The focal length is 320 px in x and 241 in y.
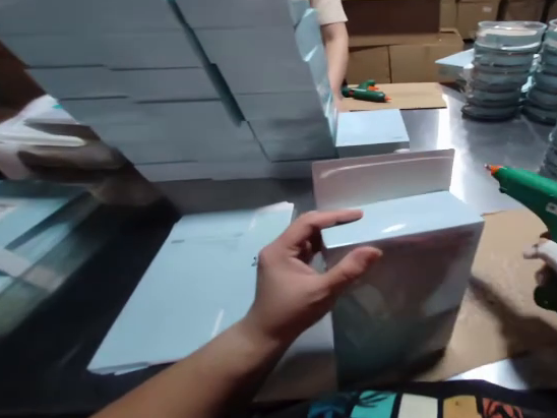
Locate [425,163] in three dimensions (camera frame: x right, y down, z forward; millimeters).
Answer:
(126, -52, 268)

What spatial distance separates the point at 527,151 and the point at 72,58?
90.8 centimetres

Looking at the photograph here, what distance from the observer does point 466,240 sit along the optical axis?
25.6cm

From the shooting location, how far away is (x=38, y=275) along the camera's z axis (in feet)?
2.475

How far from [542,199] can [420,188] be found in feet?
0.412

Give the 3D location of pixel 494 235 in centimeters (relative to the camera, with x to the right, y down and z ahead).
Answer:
(34.2, 7.1, 47.2)

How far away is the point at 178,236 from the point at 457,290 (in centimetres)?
51.4

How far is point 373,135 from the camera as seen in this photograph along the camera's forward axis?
60.2cm

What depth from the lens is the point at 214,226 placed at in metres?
0.678

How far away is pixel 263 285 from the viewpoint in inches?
11.12

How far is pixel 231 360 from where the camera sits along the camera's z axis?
291 mm

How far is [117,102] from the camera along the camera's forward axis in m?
0.630

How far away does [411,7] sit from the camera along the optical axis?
1.593m

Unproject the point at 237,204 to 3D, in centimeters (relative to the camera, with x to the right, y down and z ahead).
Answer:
(-9.8, -2.1, 95.7)

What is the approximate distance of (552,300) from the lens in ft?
0.909
